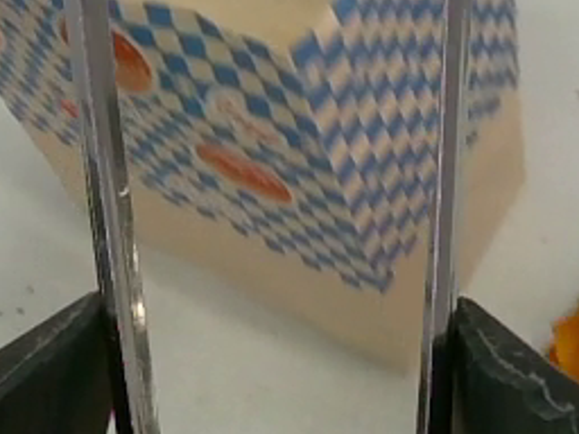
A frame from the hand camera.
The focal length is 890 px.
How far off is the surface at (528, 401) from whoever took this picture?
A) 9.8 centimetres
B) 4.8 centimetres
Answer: A) 9.8 centimetres
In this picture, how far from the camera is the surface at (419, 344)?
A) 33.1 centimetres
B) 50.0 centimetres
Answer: B) 50.0 centimetres
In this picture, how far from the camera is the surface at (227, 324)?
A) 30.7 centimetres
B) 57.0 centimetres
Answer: B) 57.0 centimetres
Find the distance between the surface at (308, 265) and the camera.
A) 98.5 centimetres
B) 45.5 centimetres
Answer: B) 45.5 centimetres
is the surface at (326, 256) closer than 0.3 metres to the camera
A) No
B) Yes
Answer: A) No
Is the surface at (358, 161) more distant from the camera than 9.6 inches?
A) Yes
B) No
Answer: A) Yes
